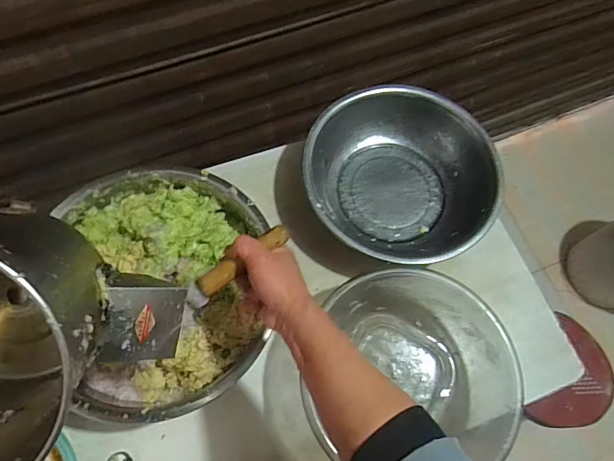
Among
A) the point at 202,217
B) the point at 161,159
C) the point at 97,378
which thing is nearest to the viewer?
the point at 97,378

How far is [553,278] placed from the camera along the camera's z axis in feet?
5.131

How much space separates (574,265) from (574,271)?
2.2 centimetres

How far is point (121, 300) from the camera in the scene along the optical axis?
0.444 metres

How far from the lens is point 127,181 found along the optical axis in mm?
693

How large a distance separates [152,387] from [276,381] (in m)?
0.193

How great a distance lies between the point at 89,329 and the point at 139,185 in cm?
39.7

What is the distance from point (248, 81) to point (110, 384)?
0.643 m

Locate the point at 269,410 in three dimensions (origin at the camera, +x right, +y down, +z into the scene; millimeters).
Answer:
(-61, 289, 695)

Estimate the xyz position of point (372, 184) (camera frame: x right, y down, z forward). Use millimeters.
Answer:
(129, -92, 852)

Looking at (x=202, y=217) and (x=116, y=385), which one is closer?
(x=116, y=385)

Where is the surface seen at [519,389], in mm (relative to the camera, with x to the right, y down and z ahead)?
(300, 225, 612)

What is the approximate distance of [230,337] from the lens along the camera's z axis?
618 mm

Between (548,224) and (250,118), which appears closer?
(250,118)

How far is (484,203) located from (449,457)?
0.492m

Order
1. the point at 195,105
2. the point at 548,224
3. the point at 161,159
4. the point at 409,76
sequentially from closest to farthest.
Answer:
the point at 195,105, the point at 161,159, the point at 409,76, the point at 548,224

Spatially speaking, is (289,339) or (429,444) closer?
(429,444)

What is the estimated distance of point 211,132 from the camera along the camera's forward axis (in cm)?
101.4

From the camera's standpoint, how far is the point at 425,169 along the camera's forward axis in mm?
861

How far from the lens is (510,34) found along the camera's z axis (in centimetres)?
114.3

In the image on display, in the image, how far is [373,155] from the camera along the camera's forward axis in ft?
2.843

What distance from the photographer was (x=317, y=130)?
767 millimetres

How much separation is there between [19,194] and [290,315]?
78.0cm
